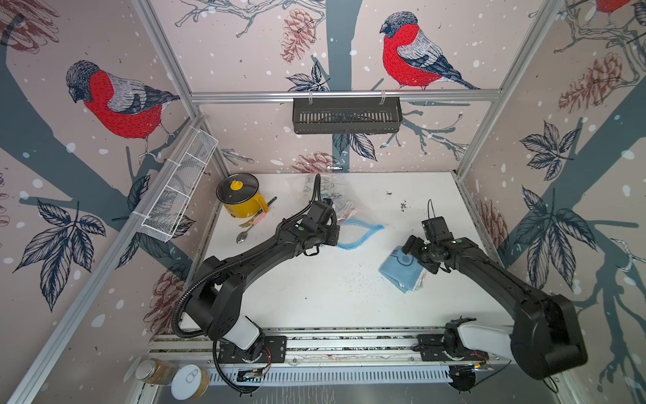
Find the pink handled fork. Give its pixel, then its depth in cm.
(244, 231), 101.7 cm
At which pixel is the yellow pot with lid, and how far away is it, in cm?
(240, 196), 98.3 cm
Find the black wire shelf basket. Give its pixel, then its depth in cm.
(312, 115), 95.6 cm
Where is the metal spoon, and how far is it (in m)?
(242, 236), 1.009 m
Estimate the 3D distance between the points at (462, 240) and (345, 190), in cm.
60.6
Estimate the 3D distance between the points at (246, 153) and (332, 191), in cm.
46.1
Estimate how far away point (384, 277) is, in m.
0.90
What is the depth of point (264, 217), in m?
1.07
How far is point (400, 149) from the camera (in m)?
1.18
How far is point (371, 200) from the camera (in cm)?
116.1
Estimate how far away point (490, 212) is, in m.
1.03
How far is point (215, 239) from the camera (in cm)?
100.1
